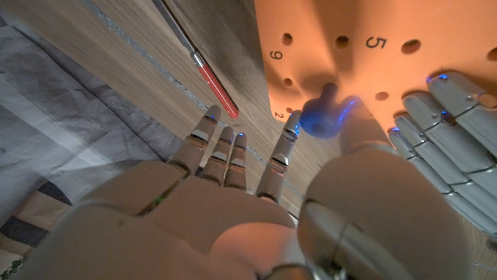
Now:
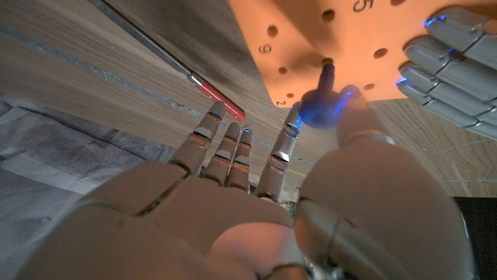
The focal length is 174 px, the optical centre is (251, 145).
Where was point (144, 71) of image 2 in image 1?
[149, 34]
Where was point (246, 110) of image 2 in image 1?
[240, 109]
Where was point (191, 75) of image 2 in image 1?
[194, 53]
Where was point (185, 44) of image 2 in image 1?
[196, 19]
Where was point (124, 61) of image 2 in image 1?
[132, 16]
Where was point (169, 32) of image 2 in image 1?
[183, 1]
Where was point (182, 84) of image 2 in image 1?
[183, 60]
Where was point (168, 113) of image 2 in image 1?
[164, 86]
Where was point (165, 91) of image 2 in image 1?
[166, 62]
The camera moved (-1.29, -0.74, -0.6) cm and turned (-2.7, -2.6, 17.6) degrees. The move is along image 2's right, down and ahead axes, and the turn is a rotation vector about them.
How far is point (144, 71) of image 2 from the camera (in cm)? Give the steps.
Same point in image 1: (149, 34)
Lens distortion: small, but non-square pixels can throw off triangulation
Depth by eye ≈ 21.6 cm
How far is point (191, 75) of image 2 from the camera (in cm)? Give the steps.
Same point in image 1: (194, 53)
Lens distortion: small, but non-square pixels can throw off triangulation
Depth by eye ≈ 19.9 cm
